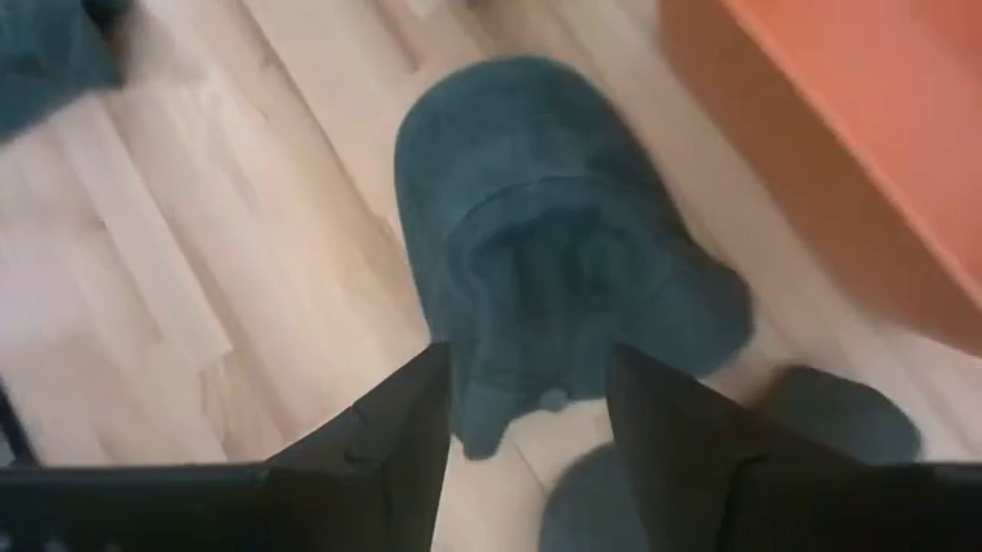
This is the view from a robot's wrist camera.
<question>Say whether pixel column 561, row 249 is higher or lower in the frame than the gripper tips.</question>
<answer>In the frame, pixel column 561, row 249 appears higher than the gripper tips.</answer>
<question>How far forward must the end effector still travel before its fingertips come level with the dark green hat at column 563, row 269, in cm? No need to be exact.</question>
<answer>The forward distance from the fingertips along the gripper's axis to the dark green hat at column 563, row 269 is 15cm.</answer>
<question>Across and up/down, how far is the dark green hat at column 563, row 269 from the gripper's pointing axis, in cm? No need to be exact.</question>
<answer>Aligning the claw with the dark green hat at column 563, row 269 in the gripper's own frame takes 3cm right and 3cm down.</answer>
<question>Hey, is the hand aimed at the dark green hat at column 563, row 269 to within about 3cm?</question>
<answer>no</answer>
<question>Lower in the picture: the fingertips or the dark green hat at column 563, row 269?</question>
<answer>In the picture, the fingertips appear lower than the dark green hat at column 563, row 269.</answer>
